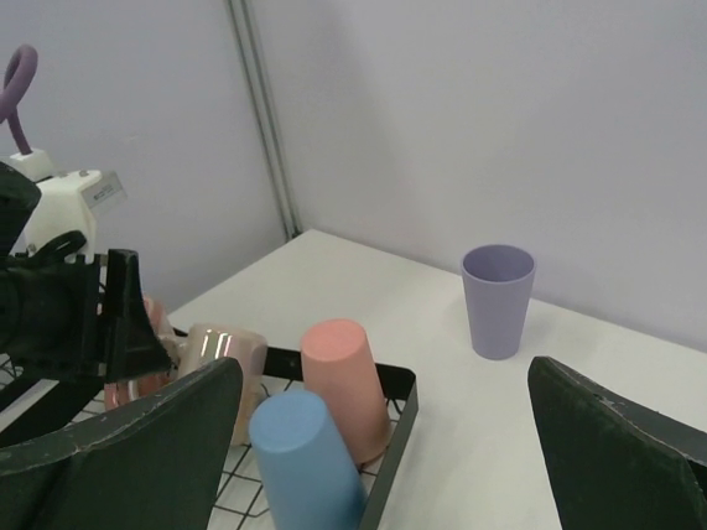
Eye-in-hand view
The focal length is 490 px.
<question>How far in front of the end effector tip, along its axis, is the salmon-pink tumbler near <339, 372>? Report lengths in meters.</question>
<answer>0.148 m</answer>
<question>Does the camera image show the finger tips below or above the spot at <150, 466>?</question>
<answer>above</answer>
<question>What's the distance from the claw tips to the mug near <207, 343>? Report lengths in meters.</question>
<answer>0.406 m</answer>
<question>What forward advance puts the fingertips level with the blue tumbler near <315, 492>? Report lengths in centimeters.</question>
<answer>4.8 cm</answer>
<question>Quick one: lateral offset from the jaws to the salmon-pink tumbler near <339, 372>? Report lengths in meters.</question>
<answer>0.046 m to the left</answer>
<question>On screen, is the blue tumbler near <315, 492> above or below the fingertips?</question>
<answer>below</answer>
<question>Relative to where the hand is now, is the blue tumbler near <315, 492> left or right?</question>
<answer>left</answer>
